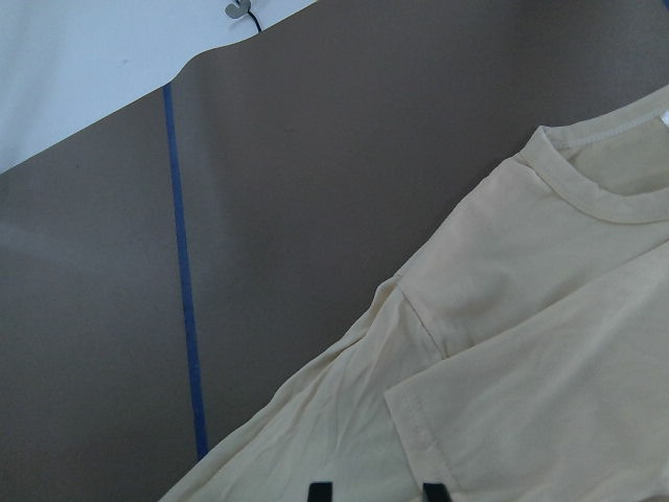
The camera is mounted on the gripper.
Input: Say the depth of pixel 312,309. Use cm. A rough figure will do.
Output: 35 cm
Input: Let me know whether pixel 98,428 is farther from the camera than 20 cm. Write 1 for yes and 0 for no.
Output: 1
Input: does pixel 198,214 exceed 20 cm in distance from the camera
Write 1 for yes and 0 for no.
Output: 1
